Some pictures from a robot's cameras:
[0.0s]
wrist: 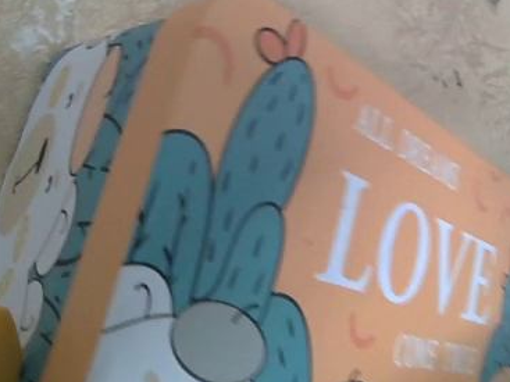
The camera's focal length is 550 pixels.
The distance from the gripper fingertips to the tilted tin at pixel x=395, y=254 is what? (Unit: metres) around 0.051 m
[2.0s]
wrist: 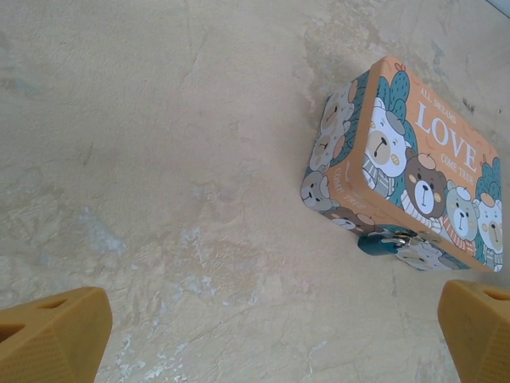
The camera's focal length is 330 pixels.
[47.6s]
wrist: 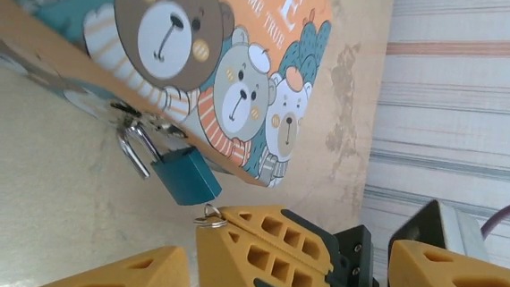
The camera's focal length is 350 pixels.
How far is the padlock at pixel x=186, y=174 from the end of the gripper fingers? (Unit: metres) around 0.076 m
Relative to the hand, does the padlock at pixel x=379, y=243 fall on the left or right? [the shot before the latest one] right
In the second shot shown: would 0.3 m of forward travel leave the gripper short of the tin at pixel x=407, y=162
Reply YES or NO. NO
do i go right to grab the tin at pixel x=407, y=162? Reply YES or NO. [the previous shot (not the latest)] YES
